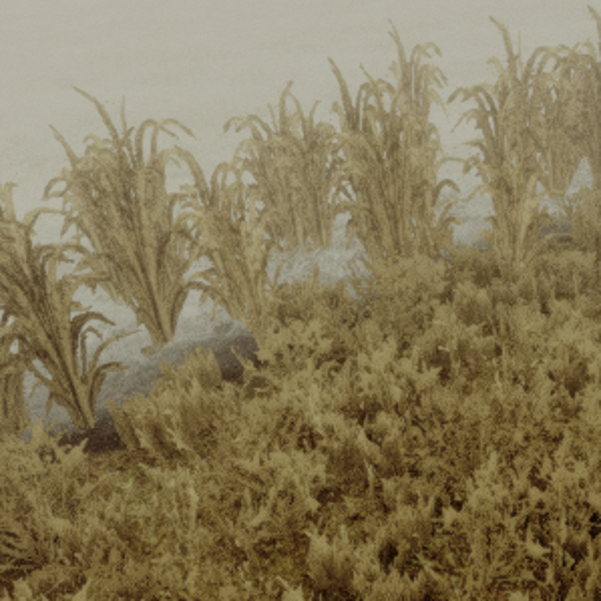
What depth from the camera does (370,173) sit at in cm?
497

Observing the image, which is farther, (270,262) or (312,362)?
(270,262)

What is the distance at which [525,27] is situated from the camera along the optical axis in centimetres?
1593

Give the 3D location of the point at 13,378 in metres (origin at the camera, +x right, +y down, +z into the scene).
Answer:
(-1.84, 0.48, 4.86)

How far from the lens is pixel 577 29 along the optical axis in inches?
594

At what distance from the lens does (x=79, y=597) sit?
3114 millimetres

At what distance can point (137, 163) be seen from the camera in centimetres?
569

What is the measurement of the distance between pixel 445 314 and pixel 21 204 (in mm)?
7085

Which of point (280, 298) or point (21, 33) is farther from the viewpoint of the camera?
point (21, 33)

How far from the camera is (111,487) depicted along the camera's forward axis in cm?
443

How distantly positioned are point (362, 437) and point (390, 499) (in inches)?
19.0

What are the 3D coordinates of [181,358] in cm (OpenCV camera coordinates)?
(-88, 42, 551)

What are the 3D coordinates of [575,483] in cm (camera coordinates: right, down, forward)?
(137, 90, 309)

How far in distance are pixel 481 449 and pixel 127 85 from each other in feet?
45.0

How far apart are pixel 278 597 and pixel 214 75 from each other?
13.4 meters

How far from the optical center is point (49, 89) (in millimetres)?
15342

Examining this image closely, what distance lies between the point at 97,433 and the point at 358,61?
12.3 metres

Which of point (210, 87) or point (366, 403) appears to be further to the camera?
point (210, 87)

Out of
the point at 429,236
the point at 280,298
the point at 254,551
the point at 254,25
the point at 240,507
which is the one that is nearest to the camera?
the point at 254,551

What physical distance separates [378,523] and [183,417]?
4.97 ft

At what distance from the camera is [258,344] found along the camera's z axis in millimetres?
5191

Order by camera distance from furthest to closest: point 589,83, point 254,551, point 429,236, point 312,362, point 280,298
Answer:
point 589,83 → point 280,298 → point 429,236 → point 312,362 → point 254,551

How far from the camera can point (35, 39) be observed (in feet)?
67.3
